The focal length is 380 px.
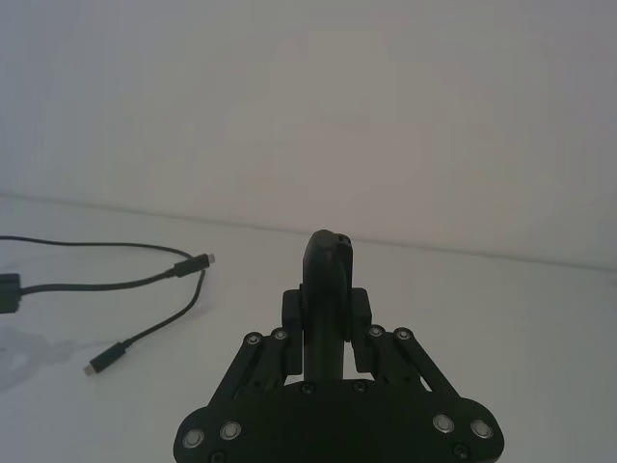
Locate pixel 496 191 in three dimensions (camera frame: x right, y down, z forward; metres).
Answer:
(0.248, -0.053, 0.503)

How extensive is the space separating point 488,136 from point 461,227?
0.131 m

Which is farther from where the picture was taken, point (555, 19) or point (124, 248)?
point (124, 248)

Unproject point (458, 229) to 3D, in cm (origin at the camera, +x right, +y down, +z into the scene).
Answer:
(21.1, -0.3, 53.8)

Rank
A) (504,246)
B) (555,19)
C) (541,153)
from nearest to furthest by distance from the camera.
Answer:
(555,19) → (541,153) → (504,246)

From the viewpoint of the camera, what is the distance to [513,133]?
462 millimetres

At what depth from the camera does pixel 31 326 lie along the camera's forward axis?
364 millimetres

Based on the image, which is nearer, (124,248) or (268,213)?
(124,248)

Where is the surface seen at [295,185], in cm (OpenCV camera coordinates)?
(-2.2, -6.8, 56.4)

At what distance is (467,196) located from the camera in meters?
0.515

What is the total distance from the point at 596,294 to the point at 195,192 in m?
0.550

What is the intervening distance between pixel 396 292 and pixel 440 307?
0.155 ft

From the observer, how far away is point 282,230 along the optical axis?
0.601 meters

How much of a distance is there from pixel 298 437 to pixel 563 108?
1.618 ft

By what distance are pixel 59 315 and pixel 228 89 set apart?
33.7cm

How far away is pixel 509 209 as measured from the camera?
0.511m

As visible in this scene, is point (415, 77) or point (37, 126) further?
point (37, 126)

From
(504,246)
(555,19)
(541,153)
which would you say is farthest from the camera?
(504,246)

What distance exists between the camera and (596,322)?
1.223 ft

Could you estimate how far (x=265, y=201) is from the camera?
0.586 m

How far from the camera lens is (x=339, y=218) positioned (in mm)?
574

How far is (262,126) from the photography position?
525 mm

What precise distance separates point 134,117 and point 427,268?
0.465 meters
